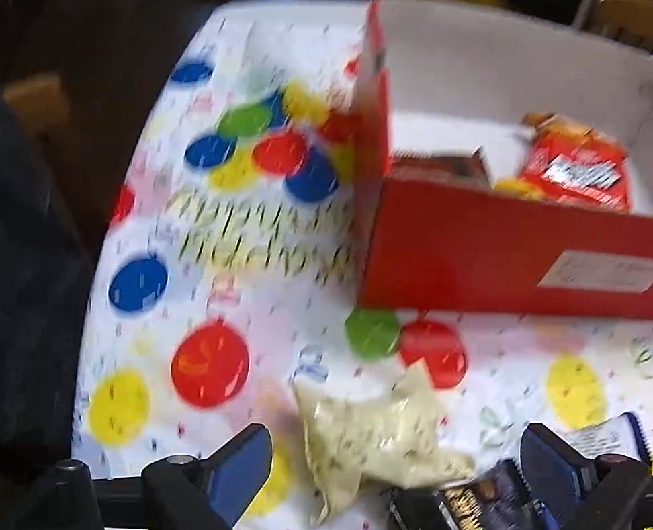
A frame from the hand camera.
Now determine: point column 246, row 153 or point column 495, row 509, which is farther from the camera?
point column 246, row 153
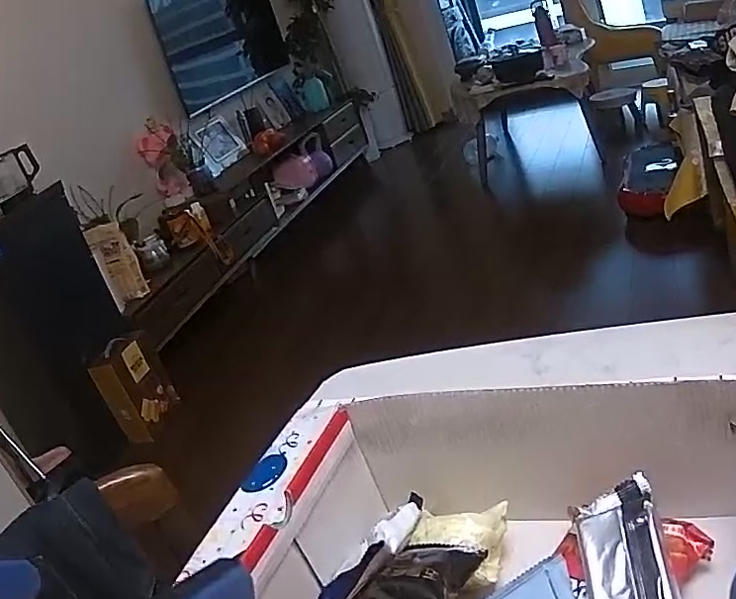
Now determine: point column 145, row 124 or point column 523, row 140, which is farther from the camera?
point column 523, row 140
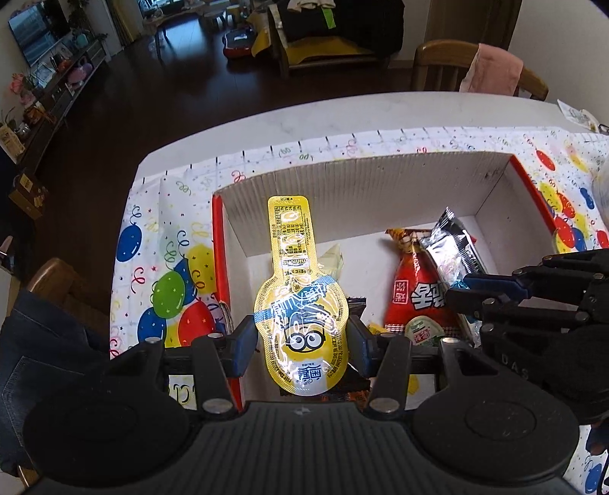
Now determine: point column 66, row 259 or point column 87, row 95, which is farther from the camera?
point column 87, row 95
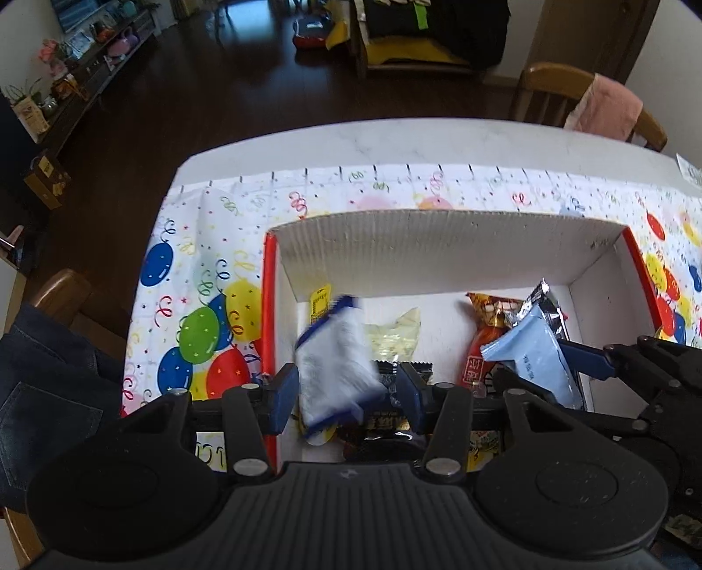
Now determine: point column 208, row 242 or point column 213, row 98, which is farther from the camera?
point column 213, row 98
